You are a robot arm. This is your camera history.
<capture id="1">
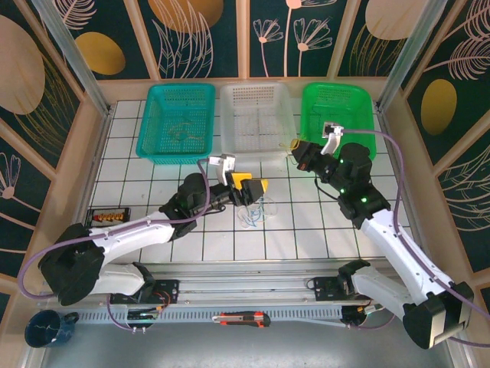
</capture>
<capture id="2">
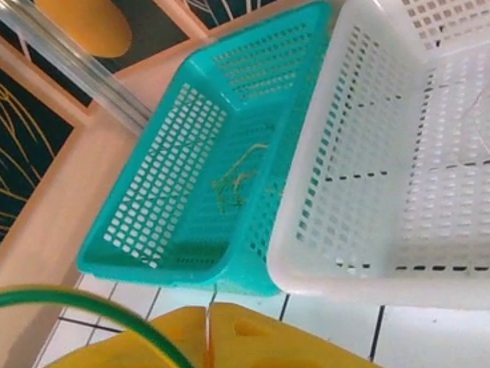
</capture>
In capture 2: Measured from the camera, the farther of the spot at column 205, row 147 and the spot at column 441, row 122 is the spot at column 205, row 147.
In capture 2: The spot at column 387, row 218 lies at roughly 19 inches from the camera.
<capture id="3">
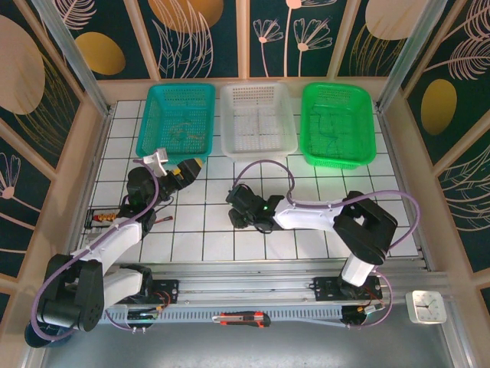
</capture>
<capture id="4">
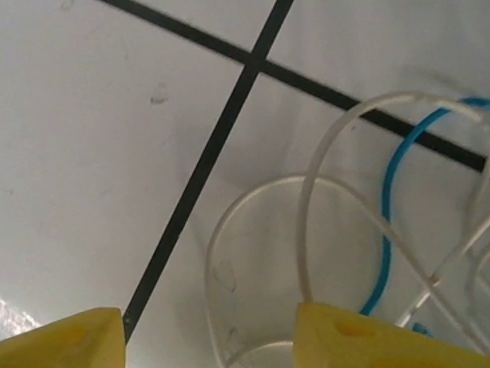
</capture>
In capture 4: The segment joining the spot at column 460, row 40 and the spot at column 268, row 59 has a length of 2 inches.
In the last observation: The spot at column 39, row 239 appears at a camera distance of 5 inches.
